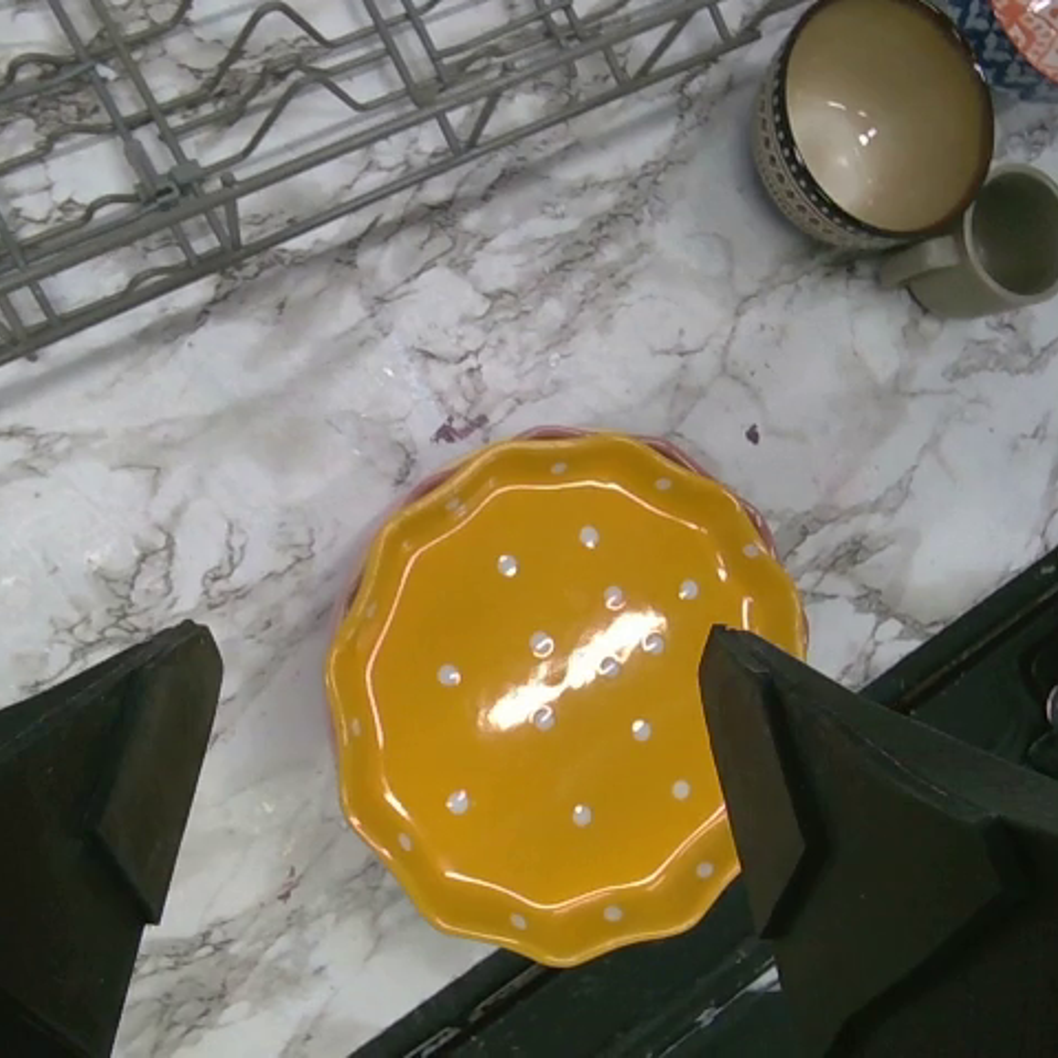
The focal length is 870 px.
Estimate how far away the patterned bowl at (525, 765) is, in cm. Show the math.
True size ≈ 19.2 cm
Opposite edges: (480, 938), (630, 440)
Apparent size = √((630 - 480)² + (938 - 440)²) = 520 px
Distance = focal length · true size / apparent size = 870 · 19.2 / 520 = 32.1 cm
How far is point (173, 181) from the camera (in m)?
0.337
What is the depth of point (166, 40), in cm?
34.6
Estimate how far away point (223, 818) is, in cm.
34.7
